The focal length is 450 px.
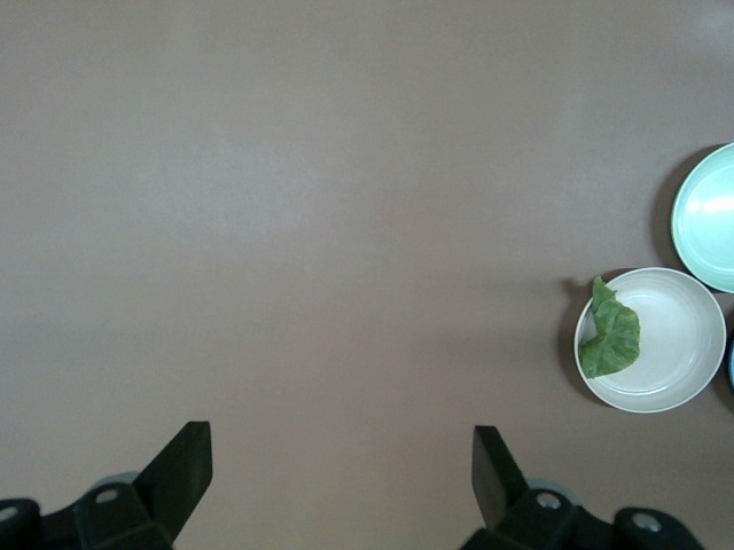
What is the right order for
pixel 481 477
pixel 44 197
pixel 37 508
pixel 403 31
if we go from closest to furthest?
pixel 37 508 → pixel 481 477 → pixel 403 31 → pixel 44 197

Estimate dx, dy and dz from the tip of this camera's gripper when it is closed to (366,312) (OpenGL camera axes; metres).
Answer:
(0.005, 0.017, -0.456)

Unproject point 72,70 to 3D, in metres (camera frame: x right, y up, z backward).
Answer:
(-0.402, 0.283, -0.594)

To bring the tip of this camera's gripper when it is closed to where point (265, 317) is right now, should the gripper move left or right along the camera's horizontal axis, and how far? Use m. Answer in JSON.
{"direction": "left", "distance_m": 0.137}

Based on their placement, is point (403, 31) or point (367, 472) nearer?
point (403, 31)

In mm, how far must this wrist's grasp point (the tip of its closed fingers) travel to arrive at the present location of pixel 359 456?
518

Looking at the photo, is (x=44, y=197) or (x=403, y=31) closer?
(x=403, y=31)

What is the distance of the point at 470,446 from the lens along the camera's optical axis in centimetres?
63.8

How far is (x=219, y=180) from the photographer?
0.606 metres

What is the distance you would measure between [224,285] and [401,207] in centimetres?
27.0

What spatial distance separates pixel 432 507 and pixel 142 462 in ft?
1.427

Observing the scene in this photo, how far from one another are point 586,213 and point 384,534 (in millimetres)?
544

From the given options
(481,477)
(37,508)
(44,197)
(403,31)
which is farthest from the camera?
(44,197)

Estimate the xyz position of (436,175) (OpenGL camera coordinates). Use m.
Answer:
(0.088, 0.140, -0.596)

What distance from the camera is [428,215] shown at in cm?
60.3

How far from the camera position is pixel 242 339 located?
2.066 ft

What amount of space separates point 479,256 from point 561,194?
0.136 metres

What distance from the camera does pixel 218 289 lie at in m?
0.623

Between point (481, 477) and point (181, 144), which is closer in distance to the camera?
point (481, 477)

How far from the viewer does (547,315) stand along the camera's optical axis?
613 mm

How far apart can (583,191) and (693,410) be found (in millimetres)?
349

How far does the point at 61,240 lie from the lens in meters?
0.621

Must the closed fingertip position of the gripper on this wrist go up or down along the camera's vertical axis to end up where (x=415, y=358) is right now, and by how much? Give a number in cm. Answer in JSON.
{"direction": "down", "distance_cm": 4.8}

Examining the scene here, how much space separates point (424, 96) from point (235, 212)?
0.298m

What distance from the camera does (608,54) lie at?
1.877 ft

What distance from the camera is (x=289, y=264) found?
616 millimetres

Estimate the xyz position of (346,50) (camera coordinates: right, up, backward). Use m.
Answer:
(-0.031, 0.301, -0.582)
